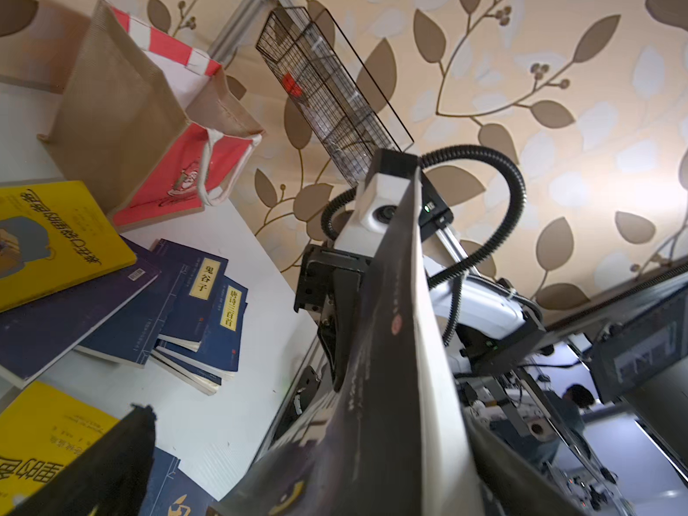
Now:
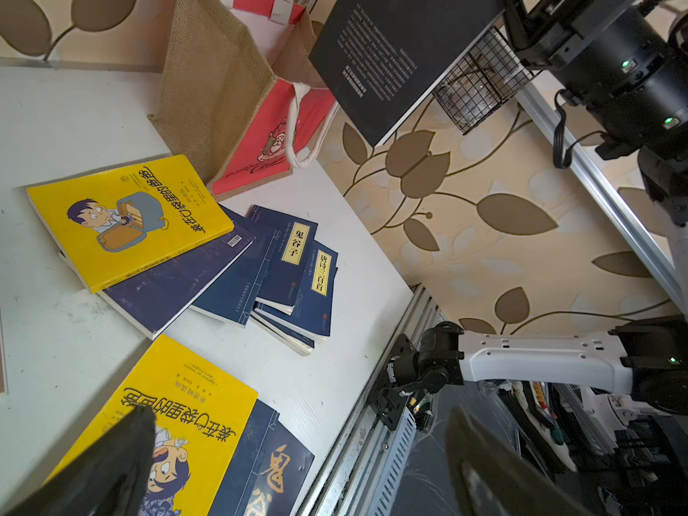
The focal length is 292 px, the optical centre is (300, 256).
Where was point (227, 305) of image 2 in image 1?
[123, 344]
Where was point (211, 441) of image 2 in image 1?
hidden
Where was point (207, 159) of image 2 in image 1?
[109, 188]
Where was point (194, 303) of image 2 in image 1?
[82, 343]
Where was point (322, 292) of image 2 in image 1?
[231, 327]
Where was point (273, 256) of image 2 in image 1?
[179, 291]
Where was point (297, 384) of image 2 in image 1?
[201, 426]
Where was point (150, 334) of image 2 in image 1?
[19, 382]
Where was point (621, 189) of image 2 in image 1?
[462, 240]
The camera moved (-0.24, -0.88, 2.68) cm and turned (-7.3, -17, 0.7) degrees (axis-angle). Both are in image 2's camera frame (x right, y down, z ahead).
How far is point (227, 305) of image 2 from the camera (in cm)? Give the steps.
In image 1: (123, 344)
Lens distortion: small
Corrected for the turn = (123, 344) rotated by (7.3, 17, -0.7) degrees = (230, 298)
Parallax in y = 298 − 305 = -7 px, too small to triangulate
Depth ≈ 41.1 cm
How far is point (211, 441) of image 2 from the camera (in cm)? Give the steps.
In image 1: hidden, so can't triangulate
Depth ≈ 32.2 cm
